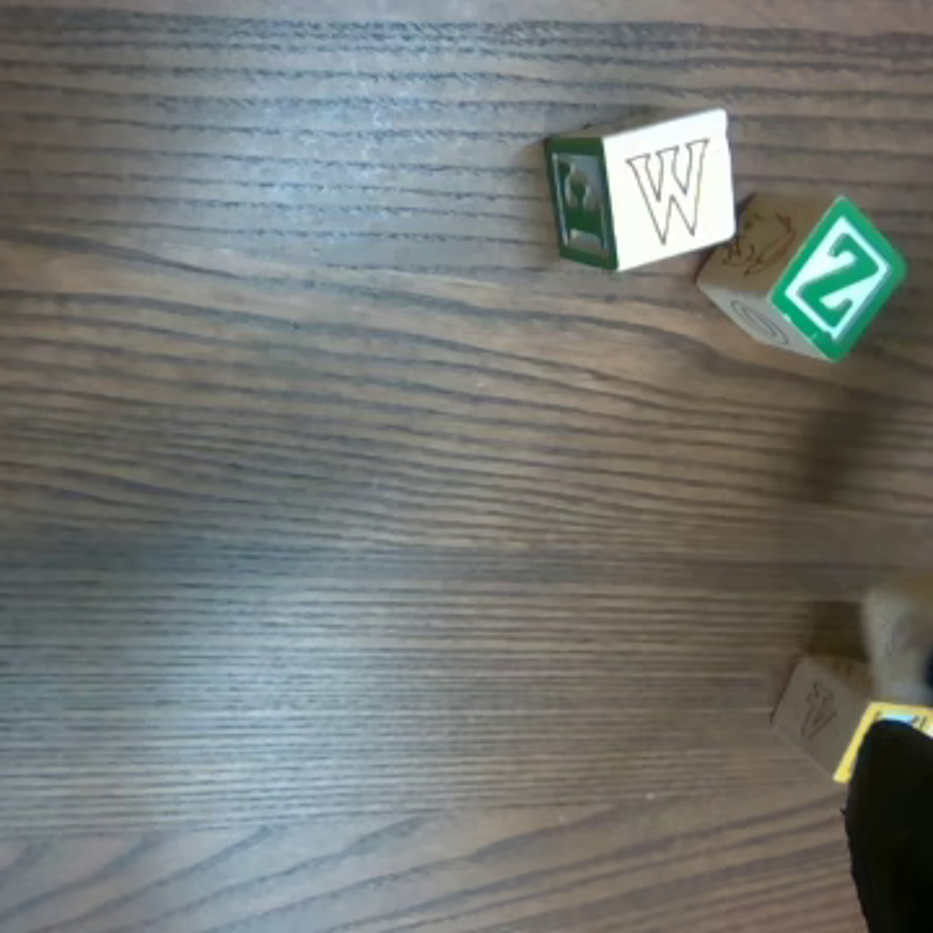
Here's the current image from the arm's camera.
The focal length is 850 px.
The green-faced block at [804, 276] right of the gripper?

yes

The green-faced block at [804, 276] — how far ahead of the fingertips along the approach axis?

13.0 cm

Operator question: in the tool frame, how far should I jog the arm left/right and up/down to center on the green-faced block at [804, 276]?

right: 9.8 cm / up: 2.5 cm

